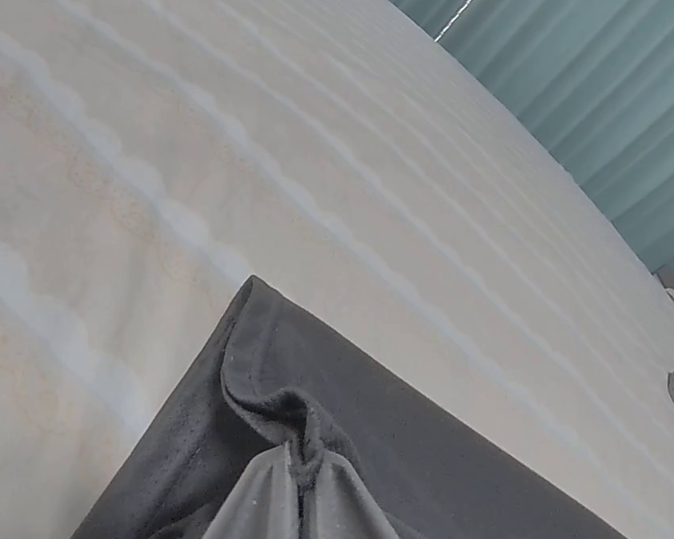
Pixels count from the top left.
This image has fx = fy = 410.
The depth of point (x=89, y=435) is 10.8 cm.
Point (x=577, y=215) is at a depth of 80.1 cm.
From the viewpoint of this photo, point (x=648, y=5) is 105.3 cm away.
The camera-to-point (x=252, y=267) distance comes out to 18.9 cm.
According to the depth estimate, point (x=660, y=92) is 119.1 cm from the camera.
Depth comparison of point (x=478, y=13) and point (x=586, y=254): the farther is point (x=478, y=13).
